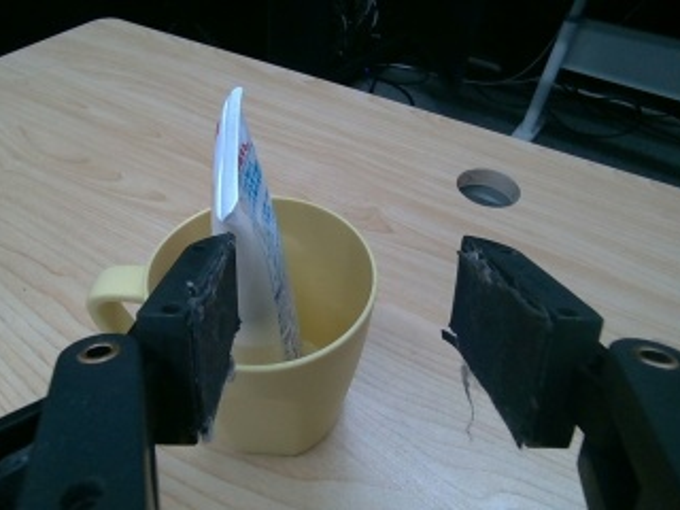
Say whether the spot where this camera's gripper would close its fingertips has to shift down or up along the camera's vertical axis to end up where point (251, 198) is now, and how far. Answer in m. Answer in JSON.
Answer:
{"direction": "up", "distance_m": 0.024}

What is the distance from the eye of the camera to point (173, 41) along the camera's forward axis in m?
0.552

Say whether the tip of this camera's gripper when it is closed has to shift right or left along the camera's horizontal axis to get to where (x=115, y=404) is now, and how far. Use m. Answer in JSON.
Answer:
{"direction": "left", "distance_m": 0.029}

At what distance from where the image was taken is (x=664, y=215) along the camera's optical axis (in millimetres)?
369

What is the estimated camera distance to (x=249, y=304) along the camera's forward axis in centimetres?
14.8

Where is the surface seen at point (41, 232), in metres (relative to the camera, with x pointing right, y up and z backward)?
(-0.216, 0.016, -0.319)

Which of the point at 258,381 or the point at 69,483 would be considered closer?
the point at 69,483

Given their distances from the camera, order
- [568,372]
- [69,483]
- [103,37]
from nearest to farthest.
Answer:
[69,483] → [568,372] → [103,37]

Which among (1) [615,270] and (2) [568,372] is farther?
(1) [615,270]

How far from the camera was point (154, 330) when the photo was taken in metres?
0.068

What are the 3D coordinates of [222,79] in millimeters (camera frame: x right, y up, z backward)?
(-127, 189, -489)

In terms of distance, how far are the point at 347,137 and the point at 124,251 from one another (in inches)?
8.58

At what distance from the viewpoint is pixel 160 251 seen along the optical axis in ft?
0.581

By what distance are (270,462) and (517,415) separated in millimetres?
170

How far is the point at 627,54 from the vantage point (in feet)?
4.423

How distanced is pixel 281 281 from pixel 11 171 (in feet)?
1.115

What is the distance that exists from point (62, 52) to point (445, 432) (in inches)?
22.78

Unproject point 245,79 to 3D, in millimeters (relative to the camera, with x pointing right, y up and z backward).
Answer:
(-102, 189, -491)

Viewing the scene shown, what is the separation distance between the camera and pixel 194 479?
0.214 meters

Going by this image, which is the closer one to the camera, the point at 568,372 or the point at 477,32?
the point at 568,372

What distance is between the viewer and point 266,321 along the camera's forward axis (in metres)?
0.156

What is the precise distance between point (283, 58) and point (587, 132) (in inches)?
43.52

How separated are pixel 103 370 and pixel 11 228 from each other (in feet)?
1.098

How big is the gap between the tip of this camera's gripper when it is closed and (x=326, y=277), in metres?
0.104

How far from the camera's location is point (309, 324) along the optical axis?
24.3cm

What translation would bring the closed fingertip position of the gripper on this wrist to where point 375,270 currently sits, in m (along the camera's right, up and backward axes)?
(0.011, 0.001, -0.060)

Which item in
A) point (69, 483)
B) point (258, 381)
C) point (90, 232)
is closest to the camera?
point (69, 483)
